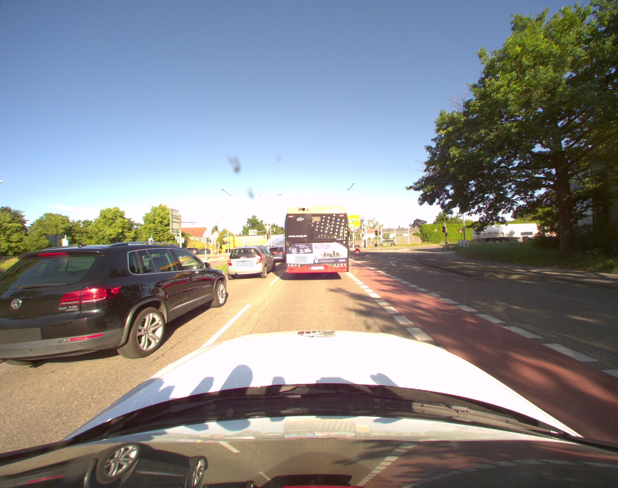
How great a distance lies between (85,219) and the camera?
197 ft

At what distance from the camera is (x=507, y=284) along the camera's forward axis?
26.4ft

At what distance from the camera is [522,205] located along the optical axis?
15.2m

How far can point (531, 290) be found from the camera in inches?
280

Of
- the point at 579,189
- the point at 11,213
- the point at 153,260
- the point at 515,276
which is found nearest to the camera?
the point at 153,260

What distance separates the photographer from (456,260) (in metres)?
15.6

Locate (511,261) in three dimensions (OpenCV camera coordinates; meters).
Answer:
(11.16, 1.04, 13.01)

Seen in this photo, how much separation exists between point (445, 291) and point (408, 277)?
2.93 m

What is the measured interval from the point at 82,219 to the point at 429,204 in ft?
265

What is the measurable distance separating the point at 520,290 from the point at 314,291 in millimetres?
6704

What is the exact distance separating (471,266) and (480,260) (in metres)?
3.56

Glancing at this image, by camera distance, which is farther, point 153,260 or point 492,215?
point 492,215

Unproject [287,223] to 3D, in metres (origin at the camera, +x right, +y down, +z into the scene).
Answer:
(-1.01, -0.75, 9.19)

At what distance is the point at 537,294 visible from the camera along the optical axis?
6.59m

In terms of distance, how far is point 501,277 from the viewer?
928 cm

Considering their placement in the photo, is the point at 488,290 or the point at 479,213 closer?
the point at 488,290

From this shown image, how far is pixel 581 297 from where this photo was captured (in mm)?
6028

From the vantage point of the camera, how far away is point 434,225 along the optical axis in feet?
213

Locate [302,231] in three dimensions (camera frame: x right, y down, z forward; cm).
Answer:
(-43, -45, 913)

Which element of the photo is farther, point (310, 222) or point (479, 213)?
point (479, 213)

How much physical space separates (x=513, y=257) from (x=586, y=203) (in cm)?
735

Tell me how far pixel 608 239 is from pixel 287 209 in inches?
593

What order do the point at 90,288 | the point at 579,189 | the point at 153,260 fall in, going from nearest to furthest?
1. the point at 90,288
2. the point at 153,260
3. the point at 579,189
